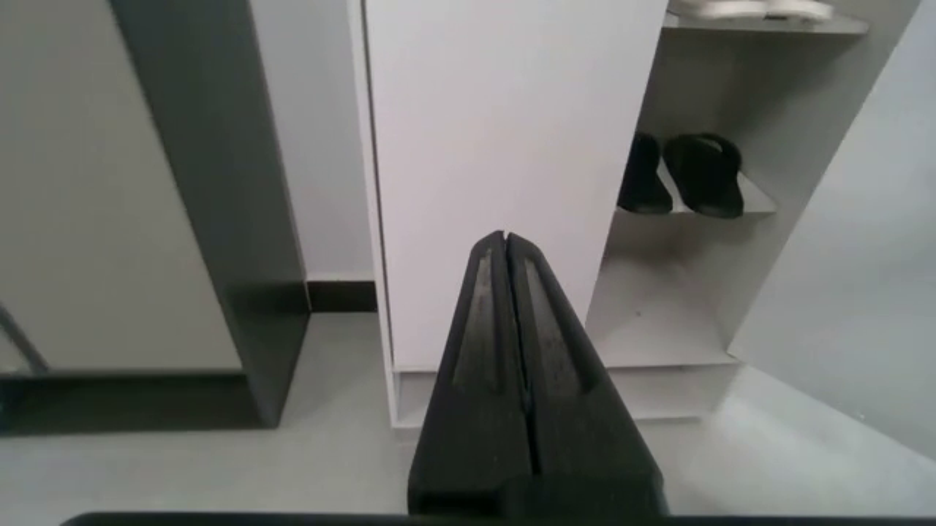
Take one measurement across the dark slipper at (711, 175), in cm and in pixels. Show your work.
Real size ≈ 8.4 cm
Edge pixels: (673, 178), (737, 174)
Size in the image = √((737 - 673)² + (178 - 174)²) = 64 px
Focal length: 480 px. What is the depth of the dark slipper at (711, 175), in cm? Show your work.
Depth = focal length · real size / size in the image = 480 · 8.4 / 64 = 63.0 cm
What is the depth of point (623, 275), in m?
0.838
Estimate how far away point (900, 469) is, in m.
0.816
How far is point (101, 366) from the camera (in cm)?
63.5
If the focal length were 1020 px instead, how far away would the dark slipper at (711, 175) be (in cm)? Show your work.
Depth = focal length · real size / size in the image = 1020 · 8.4 / 64 = 133.9 cm
